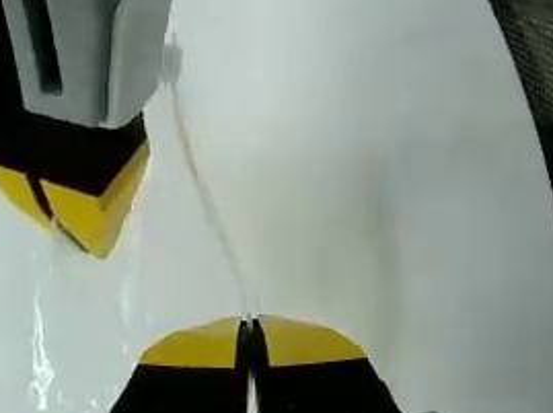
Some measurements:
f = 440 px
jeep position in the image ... Not in this picture
